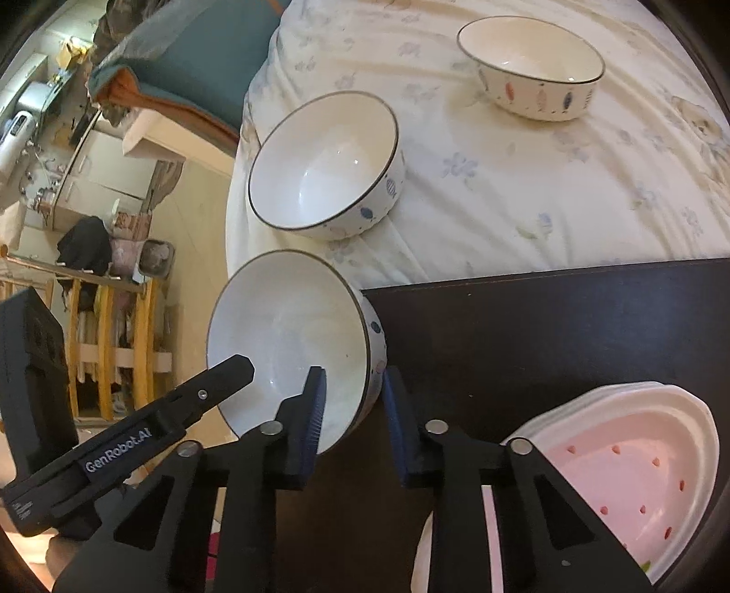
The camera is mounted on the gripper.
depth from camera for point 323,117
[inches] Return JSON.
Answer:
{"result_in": 6.7}
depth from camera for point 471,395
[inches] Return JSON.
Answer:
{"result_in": 5.6}
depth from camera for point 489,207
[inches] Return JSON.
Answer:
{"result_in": 6.0}
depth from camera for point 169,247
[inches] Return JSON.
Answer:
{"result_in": 49.4}
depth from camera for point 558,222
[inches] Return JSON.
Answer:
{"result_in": 5.1}
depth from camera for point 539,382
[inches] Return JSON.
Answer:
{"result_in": 4.9}
